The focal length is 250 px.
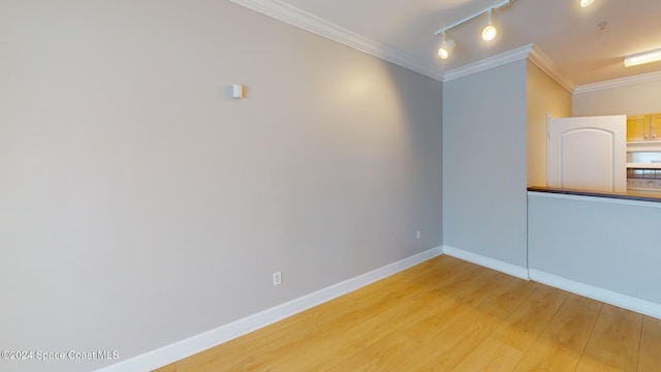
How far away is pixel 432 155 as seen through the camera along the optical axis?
140 inches

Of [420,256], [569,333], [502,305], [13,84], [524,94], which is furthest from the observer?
[420,256]

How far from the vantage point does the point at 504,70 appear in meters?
3.00

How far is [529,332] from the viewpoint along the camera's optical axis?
6.63ft

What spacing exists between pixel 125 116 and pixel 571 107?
5997 millimetres

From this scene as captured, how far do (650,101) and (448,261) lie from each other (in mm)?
3680

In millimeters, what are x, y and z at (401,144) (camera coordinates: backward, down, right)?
(-3145, -519, 878)

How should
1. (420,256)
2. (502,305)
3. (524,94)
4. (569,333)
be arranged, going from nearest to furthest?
(569,333) → (502,305) → (524,94) → (420,256)

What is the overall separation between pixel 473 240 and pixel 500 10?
2602mm

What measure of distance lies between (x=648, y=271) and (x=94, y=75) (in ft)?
14.6

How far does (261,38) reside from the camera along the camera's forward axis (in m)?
2.01

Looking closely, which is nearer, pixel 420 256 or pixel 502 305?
pixel 502 305

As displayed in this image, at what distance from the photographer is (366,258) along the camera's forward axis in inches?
111

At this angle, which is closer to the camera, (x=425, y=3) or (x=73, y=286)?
(x=73, y=286)

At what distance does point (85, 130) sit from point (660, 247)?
14.4 feet

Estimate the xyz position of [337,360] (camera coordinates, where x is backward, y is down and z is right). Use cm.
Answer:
(-177, 122, 5)

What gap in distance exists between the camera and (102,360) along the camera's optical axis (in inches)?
60.1

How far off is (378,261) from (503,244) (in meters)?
1.60

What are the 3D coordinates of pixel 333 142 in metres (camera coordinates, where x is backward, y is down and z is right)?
(-2.49, -0.43, 0.03)

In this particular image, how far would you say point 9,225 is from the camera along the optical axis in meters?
1.29

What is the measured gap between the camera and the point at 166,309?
170 centimetres

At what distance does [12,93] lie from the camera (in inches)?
50.3

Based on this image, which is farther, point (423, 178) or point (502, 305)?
point (423, 178)
